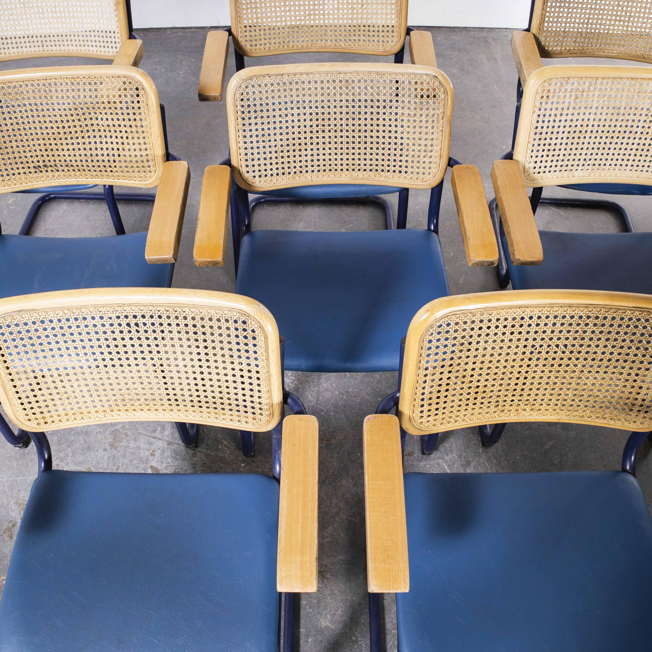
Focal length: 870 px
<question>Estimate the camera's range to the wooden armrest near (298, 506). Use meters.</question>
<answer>1.37</answer>
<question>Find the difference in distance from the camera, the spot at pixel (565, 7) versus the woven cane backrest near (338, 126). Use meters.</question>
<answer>0.36</answer>
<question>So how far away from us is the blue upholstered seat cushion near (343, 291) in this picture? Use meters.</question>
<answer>1.85</answer>
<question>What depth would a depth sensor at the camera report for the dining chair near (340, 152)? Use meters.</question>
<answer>1.89</answer>
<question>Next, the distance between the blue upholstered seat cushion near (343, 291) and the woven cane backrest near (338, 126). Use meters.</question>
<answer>0.35</answer>
